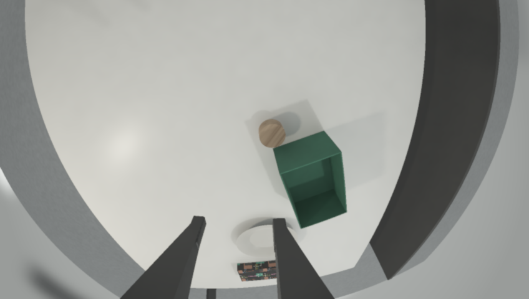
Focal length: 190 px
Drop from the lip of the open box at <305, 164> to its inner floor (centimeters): 6.9 cm
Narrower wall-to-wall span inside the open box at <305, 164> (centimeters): 9.0 cm
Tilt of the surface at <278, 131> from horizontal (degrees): 0 deg
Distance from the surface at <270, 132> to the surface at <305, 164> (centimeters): 7.2 cm
